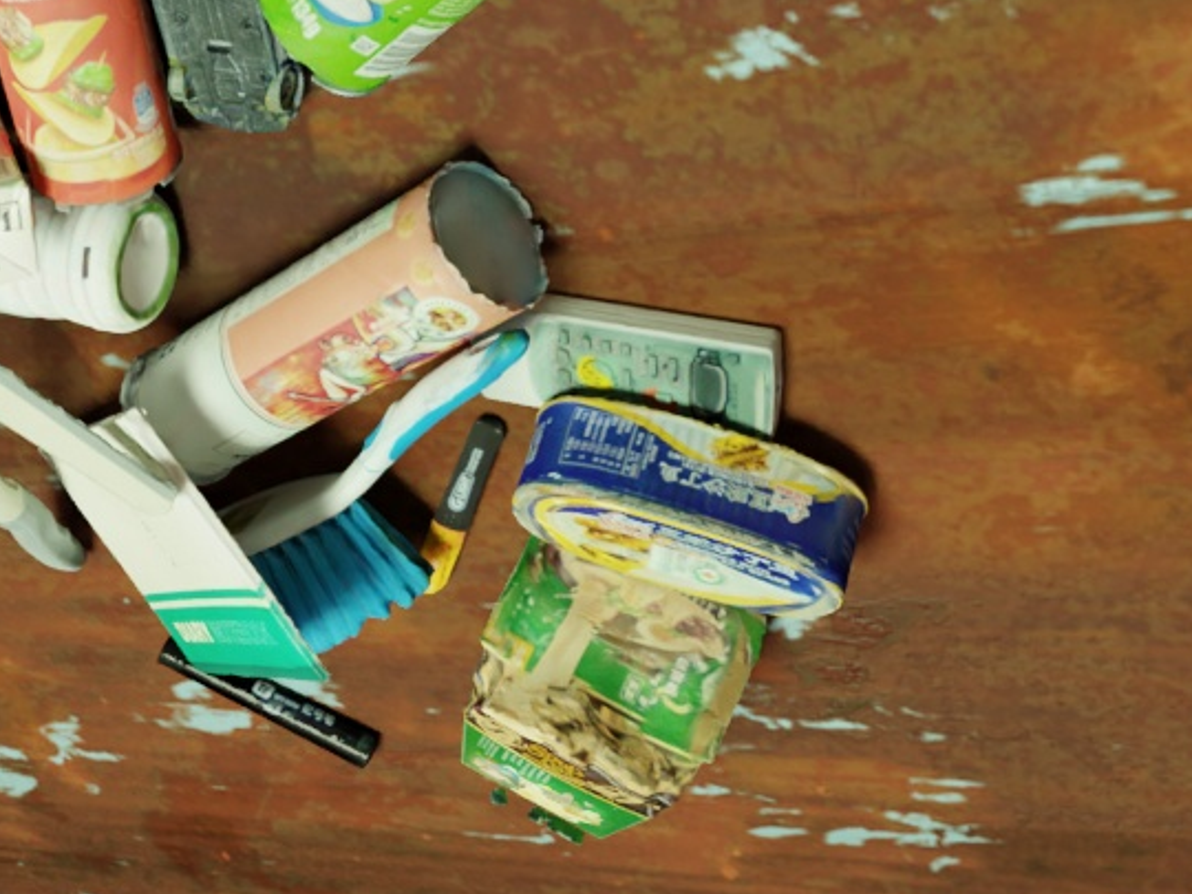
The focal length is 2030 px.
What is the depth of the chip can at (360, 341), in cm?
89.9
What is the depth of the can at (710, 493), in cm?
87.9
